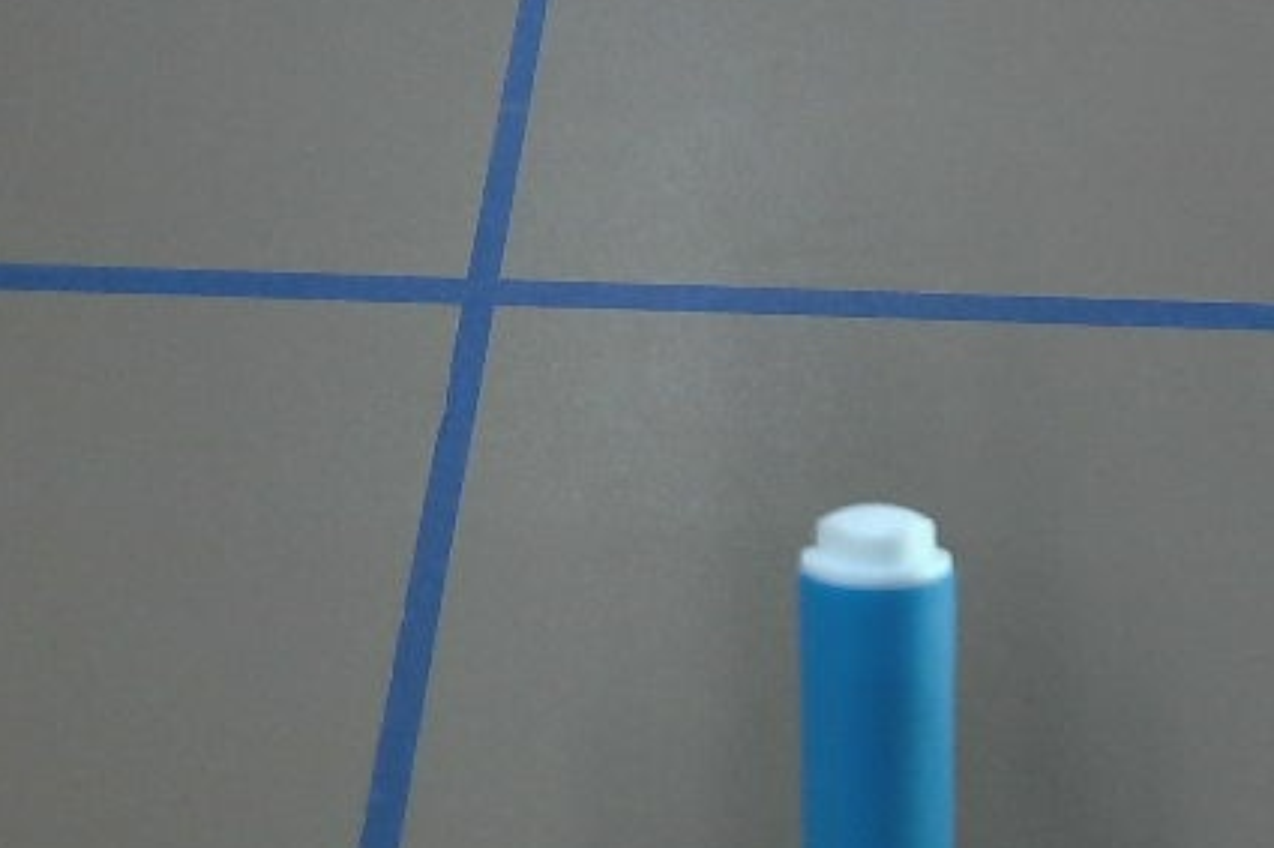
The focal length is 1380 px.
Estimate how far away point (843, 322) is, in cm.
42.5
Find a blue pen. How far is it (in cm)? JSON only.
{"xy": [876, 576], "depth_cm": 16.2}
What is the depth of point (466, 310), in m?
0.43
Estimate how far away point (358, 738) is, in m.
0.35
